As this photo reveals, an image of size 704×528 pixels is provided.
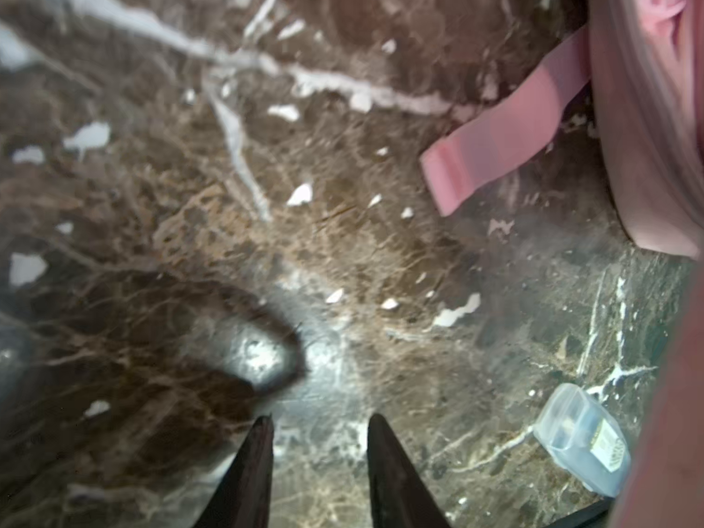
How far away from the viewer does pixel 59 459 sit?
0.072m

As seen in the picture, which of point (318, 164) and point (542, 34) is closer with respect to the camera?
point (318, 164)

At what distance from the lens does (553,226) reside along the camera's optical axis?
18.4 cm

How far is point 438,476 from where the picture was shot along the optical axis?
0.165 meters

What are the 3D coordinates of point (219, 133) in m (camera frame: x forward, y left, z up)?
(0.079, 0.036, 0.033)

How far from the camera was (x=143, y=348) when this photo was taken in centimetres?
7.8

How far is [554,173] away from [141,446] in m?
0.210

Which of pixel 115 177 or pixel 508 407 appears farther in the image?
pixel 508 407

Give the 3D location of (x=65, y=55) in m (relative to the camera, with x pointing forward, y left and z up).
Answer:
(0.059, 0.062, 0.042)

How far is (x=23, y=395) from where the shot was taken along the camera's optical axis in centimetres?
6.5

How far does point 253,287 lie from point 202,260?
0.017 metres

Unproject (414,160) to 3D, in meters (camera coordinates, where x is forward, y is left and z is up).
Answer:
(0.120, -0.023, 0.037)

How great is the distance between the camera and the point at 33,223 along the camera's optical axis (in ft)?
0.200

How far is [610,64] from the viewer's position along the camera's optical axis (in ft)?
0.514

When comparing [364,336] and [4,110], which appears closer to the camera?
[4,110]

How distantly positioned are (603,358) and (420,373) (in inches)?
7.61

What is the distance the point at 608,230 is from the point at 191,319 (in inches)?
10.11

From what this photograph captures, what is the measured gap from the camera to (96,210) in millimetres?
67

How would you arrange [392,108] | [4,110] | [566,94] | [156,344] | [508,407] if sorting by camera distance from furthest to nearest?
1. [508,407]
2. [566,94]
3. [392,108]
4. [156,344]
5. [4,110]

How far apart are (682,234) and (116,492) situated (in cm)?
30.4

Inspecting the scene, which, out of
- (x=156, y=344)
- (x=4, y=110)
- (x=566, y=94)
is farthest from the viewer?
(x=566, y=94)

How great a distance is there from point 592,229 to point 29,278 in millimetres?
266

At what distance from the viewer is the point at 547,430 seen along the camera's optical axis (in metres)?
0.208
